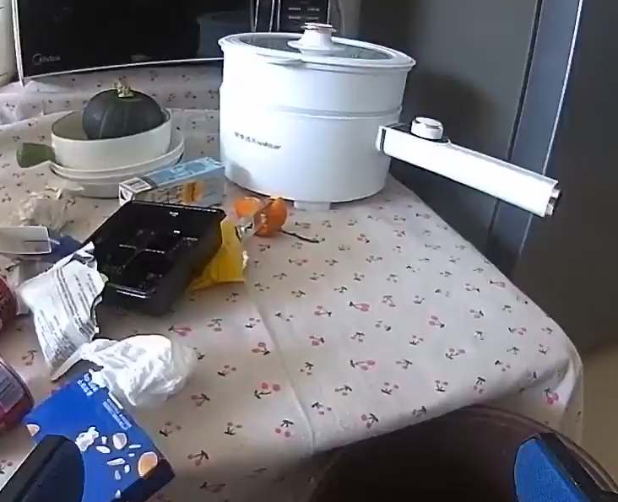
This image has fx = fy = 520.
In the actual world, point (601, 348) is how far from point (203, 299)? Answer in centimeters.
Answer: 79.8
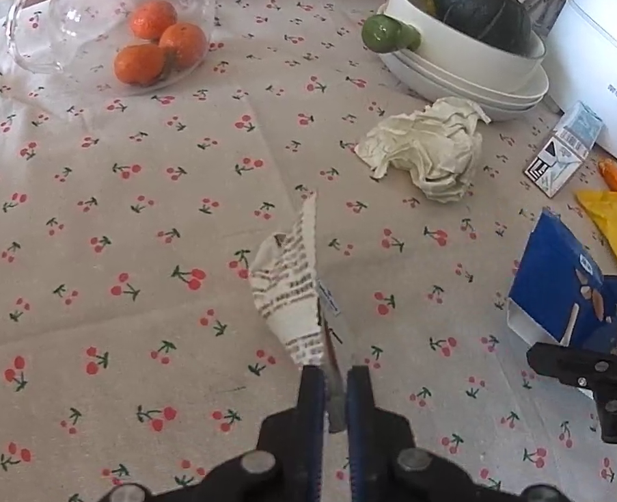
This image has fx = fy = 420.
In the actual world, point (134, 1) is how far from point (477, 350)? Answer in centimeters.
Answer: 34.3
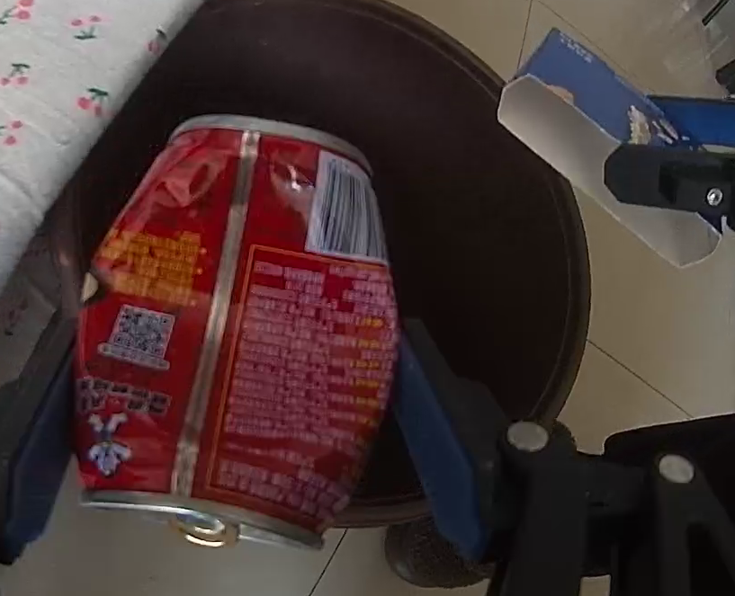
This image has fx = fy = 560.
In the actual world, point (369, 306) is how far from point (24, 146)? Answer in centimeters.
Answer: 11.6
